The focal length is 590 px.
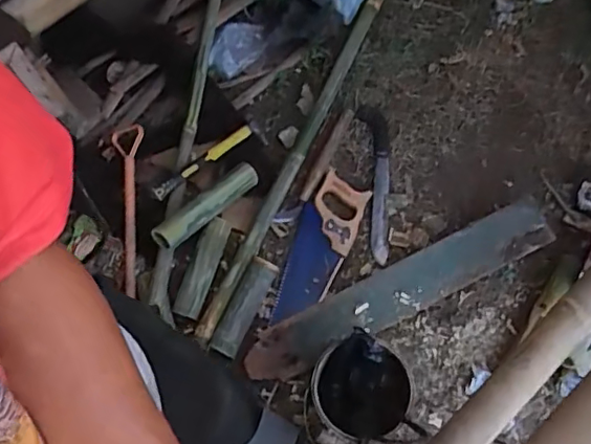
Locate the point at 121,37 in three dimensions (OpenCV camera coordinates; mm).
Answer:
(-459, -487, 1561)

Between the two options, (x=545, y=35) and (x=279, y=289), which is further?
(x=545, y=35)

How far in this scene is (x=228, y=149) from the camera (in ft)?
4.676

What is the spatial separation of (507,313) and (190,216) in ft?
2.355

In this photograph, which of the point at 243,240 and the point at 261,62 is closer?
the point at 243,240

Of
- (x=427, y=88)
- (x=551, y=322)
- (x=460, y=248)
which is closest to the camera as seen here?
(x=551, y=322)

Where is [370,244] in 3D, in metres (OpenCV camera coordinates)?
(0.170, 0.051, 1.347)

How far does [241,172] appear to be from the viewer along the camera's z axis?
1.326 meters

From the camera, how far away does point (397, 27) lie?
1.510 m

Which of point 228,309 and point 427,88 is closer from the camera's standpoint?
point 228,309

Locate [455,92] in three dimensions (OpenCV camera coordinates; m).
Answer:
(0.392, -0.318, 1.456)

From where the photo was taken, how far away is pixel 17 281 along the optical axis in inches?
12.55

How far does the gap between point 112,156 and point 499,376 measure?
3.209 feet

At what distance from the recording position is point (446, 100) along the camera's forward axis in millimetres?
1459

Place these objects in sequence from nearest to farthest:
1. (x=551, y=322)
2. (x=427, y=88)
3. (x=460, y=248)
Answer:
(x=551, y=322) → (x=460, y=248) → (x=427, y=88)

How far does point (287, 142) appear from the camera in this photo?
4.787ft

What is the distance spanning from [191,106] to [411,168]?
562 mm

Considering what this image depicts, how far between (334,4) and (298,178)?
20.01 inches

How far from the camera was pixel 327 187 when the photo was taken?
140.0cm

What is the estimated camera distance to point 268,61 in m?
1.559

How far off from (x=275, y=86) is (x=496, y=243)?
0.659 meters

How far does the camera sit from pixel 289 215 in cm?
139.2

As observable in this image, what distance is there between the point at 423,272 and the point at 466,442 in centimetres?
37.9
